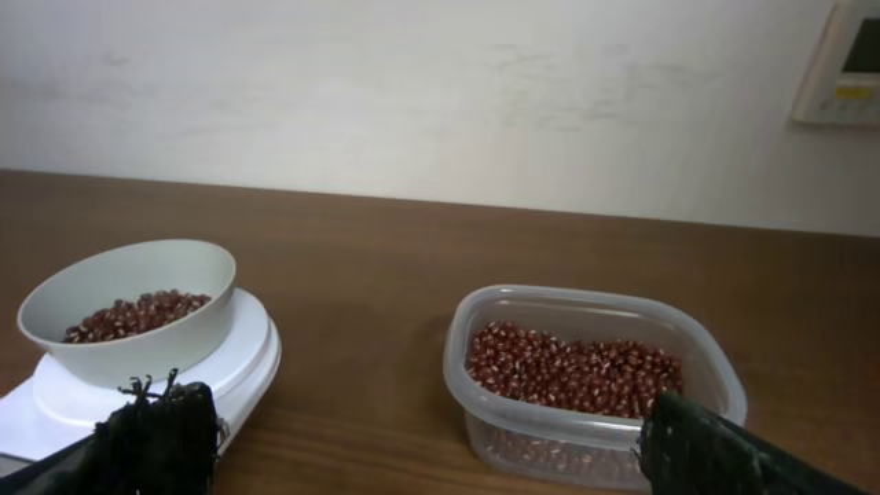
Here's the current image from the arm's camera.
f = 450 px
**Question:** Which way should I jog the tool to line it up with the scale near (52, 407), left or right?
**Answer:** left

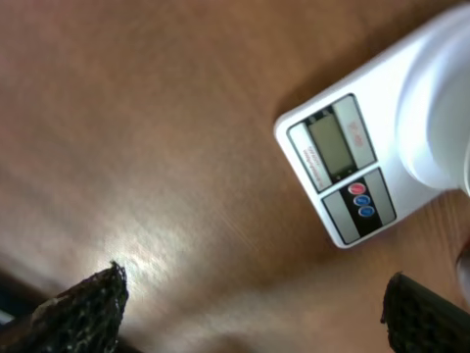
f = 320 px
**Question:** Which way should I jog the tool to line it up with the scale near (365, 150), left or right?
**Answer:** right

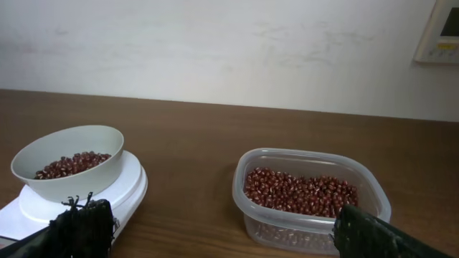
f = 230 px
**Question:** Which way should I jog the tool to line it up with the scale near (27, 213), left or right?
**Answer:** left

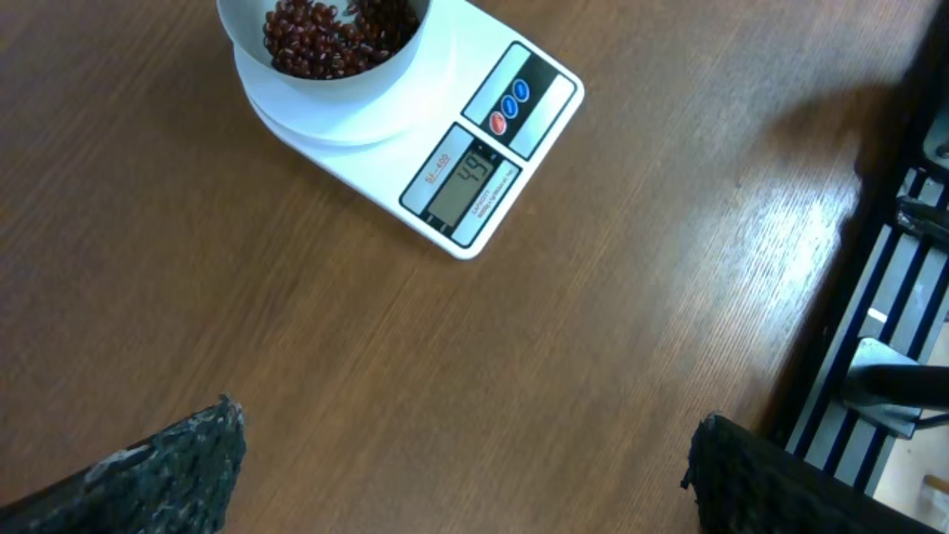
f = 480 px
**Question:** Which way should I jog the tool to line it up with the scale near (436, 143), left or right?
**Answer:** left

